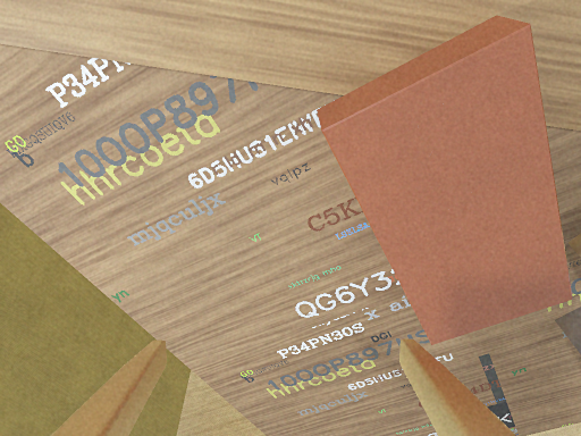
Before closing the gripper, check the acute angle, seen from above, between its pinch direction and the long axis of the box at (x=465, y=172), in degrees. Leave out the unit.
61
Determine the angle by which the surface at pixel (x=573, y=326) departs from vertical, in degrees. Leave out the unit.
0
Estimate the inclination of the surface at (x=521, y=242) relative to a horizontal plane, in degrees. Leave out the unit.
0
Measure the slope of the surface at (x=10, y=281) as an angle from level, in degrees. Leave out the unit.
90
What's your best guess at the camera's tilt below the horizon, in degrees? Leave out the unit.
56
